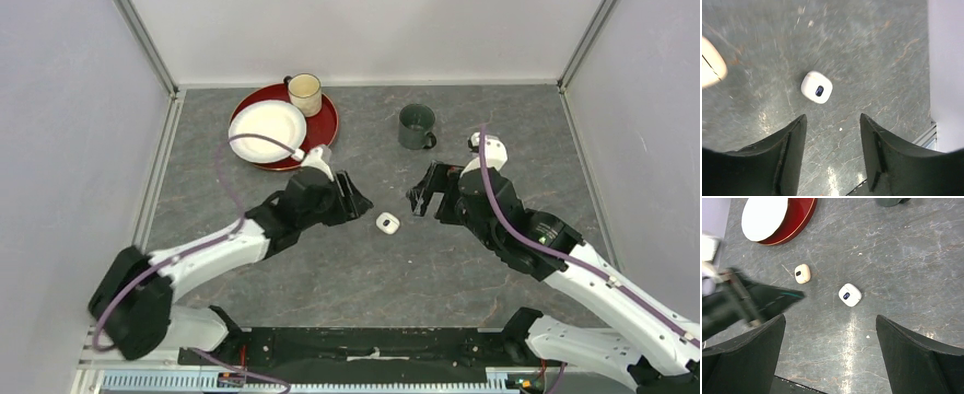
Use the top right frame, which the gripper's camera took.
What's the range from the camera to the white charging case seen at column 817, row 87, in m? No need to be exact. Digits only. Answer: 0.25
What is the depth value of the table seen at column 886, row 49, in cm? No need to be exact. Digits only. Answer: 41
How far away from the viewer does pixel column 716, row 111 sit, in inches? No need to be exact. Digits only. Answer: 8
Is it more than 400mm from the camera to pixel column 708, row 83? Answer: No.
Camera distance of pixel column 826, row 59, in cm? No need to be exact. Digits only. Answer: 29
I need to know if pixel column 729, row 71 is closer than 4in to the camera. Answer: No.
